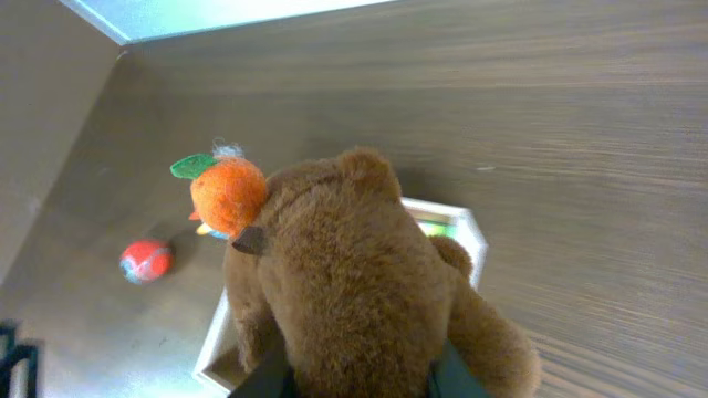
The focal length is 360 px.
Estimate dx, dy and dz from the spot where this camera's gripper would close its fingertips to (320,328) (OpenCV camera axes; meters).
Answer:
(-0.006, -0.008, -0.022)

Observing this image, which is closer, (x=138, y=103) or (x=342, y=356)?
(x=342, y=356)

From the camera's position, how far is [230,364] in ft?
1.080

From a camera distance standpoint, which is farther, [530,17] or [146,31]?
[146,31]

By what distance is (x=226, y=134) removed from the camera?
0.570 metres

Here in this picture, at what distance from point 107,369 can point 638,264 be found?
64.5cm

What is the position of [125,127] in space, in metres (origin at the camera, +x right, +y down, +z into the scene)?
(-0.454, -0.141, 0.719)

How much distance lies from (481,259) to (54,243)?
0.777 metres

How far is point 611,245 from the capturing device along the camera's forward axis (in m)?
0.294

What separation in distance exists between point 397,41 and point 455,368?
18.93 inches

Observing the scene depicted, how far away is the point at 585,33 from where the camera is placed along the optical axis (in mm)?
369

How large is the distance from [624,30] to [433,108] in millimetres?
198

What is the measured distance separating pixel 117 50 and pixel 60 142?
25.3 centimetres

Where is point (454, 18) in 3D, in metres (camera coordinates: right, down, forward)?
(0.130, -0.227, 0.450)

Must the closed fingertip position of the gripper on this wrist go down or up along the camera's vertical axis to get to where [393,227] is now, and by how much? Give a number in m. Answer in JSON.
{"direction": "up", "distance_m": 0.028}

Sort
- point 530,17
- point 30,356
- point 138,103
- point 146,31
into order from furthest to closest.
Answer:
point 146,31
point 138,103
point 530,17
point 30,356

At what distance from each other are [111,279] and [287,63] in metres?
0.445

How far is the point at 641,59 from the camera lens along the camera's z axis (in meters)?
0.338

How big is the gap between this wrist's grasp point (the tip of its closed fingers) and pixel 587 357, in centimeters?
27.4

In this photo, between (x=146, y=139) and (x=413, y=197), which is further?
(x=146, y=139)

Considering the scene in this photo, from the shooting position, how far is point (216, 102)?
611 mm

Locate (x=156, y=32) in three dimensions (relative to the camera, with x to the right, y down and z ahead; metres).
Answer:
(-0.423, -0.360, 0.774)

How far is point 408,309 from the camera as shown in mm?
75

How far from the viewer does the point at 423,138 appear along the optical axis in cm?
40.8

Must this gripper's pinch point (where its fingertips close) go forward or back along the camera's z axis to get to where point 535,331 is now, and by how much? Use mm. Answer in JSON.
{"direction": "forward", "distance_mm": 202}

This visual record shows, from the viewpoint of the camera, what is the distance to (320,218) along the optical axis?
88 mm

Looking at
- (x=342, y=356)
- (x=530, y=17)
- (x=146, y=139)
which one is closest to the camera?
(x=342, y=356)
